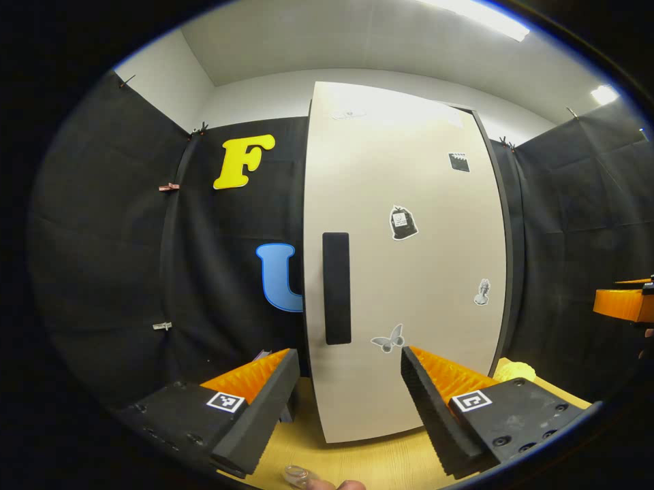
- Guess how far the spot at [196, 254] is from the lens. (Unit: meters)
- 0.841 m
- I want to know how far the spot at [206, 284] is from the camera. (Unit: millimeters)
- 831 mm
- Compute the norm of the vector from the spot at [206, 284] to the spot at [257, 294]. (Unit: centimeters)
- 25.4 cm
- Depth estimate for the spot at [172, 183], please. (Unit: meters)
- 0.844 m
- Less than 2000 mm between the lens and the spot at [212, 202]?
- Yes
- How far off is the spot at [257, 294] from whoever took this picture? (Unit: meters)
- 0.816 m
